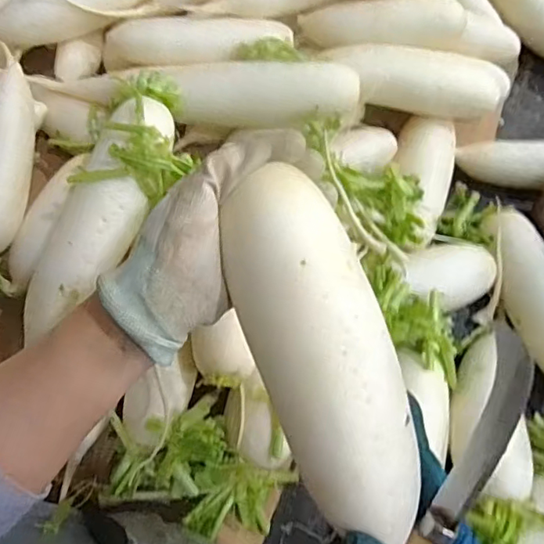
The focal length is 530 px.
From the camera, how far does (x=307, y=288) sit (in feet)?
0.955

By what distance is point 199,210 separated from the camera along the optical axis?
0.955 feet

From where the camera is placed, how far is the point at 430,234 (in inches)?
24.74

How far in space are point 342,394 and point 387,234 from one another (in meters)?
0.309

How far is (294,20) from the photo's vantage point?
630 millimetres

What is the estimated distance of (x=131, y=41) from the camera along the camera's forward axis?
1.778 ft

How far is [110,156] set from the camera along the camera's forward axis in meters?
0.467

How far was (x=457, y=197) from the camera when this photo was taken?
665 mm

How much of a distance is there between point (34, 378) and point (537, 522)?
0.432 meters

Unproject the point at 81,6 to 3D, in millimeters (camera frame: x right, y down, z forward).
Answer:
(-218, -303, 552)

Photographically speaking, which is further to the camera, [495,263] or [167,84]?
[495,263]

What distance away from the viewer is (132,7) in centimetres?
59.0

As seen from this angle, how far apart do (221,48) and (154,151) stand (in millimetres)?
174

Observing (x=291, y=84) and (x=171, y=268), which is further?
(x=291, y=84)

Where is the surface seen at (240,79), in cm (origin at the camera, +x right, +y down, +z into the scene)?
(-3.7, -21.3, 56.6)

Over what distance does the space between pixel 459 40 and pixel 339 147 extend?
0.679 feet

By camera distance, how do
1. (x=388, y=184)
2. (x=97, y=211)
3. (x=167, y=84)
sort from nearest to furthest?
(x=97, y=211) < (x=167, y=84) < (x=388, y=184)

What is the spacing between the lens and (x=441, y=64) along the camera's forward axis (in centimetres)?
61.8

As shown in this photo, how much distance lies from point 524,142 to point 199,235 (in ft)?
1.822

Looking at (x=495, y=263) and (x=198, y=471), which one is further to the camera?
(x=495, y=263)

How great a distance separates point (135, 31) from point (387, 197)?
0.323m

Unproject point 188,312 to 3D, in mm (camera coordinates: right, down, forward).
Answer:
(-51, 22, 308)

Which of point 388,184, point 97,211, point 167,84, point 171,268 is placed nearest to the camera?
point 171,268
